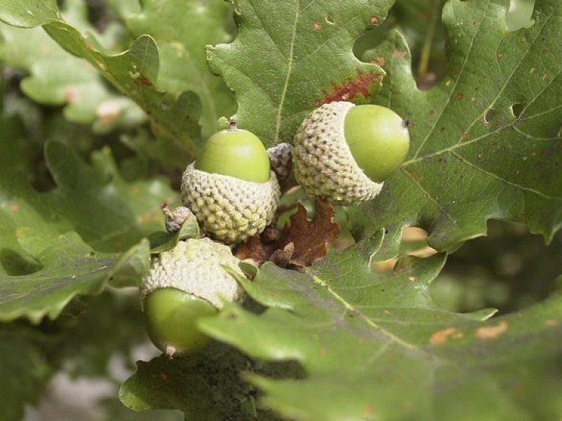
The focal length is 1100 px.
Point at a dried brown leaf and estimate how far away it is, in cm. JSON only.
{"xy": [298, 237], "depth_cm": 21.0}
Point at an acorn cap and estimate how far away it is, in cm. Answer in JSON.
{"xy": [330, 159], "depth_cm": 20.0}
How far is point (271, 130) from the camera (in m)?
0.217
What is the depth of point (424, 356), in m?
0.168
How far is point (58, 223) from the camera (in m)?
0.246
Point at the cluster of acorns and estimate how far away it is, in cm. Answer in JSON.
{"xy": [252, 200], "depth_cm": 20.0}
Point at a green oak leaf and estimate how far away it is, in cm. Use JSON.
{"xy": [138, 82], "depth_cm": 21.3}
